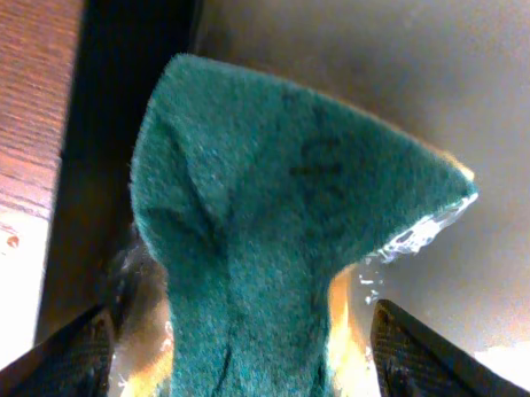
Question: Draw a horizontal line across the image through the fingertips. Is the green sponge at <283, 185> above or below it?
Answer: above

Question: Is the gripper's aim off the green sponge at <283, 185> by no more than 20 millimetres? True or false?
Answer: false

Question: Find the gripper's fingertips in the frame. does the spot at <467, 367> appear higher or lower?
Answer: lower

